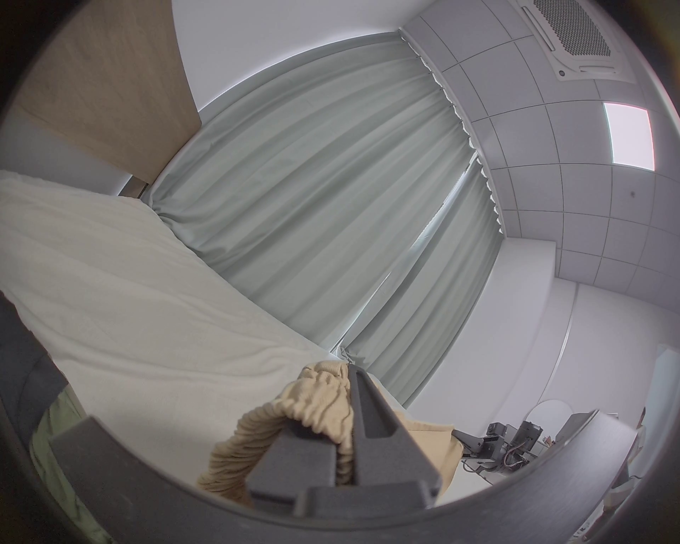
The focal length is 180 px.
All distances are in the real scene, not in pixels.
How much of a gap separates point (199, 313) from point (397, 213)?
1.232 meters

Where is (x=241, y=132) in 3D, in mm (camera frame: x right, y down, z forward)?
(-497, -703, 719)

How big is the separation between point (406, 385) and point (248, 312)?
1.736 meters

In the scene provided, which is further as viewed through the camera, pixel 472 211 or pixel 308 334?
pixel 472 211

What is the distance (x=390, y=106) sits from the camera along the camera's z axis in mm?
1026

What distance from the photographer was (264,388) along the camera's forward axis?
369mm

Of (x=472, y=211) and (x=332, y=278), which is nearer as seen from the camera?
(x=332, y=278)

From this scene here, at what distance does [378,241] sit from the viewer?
3.906 ft

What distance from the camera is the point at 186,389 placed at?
0.661 ft

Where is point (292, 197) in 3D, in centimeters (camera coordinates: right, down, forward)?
(-25.2, -39.4, 91.0)

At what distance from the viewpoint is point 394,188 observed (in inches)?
45.75

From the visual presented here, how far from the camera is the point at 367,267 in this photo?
3.929 ft

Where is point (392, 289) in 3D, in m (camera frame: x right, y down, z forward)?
(0.385, 0.126, 1.322)

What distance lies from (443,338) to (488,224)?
1.529 m

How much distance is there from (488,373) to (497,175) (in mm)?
2264

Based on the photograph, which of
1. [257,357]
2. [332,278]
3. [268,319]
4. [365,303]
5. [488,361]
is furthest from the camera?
[488,361]

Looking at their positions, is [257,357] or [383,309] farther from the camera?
[383,309]

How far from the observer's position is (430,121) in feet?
3.897

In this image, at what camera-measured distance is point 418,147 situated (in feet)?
3.906

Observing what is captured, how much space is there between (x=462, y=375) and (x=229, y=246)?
2404 millimetres

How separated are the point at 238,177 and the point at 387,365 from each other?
1756 millimetres

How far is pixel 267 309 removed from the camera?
0.997 metres

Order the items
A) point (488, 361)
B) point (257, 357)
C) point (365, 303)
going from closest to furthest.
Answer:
point (257, 357)
point (365, 303)
point (488, 361)
